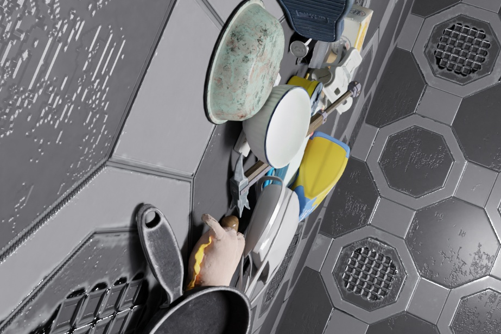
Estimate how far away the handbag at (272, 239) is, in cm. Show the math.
Edges: (286, 184), (248, 298)
Real span parallel to the image plane ≈ 21.4 cm
Span in pixels = sqrt((286 - 248)^2 + (298 - 184)^2) = 120 px
Focal length ≈ 500 px
Depth = focal length * real span / span in pixels = 500 * 21.4 / 120 = 89.2 cm
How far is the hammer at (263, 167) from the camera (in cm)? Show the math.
Edges: (356, 81), (235, 206)
Real span parallel to the image plane ≈ 29.2 cm
Span in pixels = sqrt((356 - 235)^2 + (206 - 81)^2) = 174 px
Depth = focal length * real span / span in pixels = 500 * 29.2 / 174 = 83.9 cm
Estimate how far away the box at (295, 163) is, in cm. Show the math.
Edges: (324, 118), (279, 179)
Real span parallel to the image plane ≈ 15.2 cm
Span in pixels = sqrt((324 - 279)^2 + (179 - 118)^2) = 76 px
Depth = focal length * real span / span in pixels = 500 * 15.2 / 76 = 100.0 cm
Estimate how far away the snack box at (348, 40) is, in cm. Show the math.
Edges: (363, 6), (329, 68)
Real span parallel to the image plane ≈ 15.6 cm
Span in pixels = sqrt((363 - 329)^2 + (68 - 6)^2) = 71 px
Depth = focal length * real span / span in pixels = 500 * 15.6 / 71 = 109.9 cm
